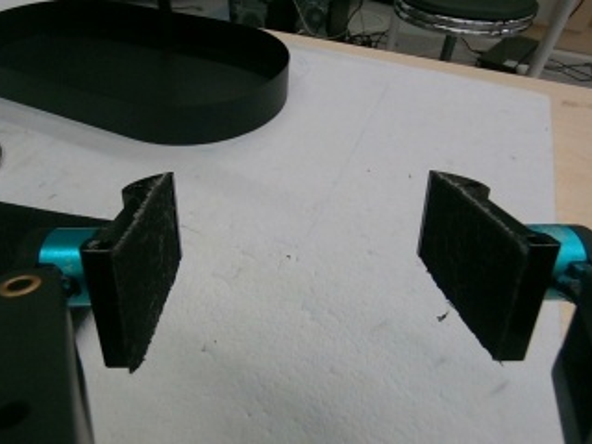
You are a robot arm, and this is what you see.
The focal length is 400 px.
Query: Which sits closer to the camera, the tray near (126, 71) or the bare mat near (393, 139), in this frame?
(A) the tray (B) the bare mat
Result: B
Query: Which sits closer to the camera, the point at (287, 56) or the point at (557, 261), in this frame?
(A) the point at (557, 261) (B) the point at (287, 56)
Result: A
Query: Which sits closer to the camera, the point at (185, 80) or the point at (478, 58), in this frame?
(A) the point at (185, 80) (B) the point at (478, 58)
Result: A
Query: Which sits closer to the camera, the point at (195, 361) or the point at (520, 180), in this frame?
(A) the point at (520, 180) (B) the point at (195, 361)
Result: B
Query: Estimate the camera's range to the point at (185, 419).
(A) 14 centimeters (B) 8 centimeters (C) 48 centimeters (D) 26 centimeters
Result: A
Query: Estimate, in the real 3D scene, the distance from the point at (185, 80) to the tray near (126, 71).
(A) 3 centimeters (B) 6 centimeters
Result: B
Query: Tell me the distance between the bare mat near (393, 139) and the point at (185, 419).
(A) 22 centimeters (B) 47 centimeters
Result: A
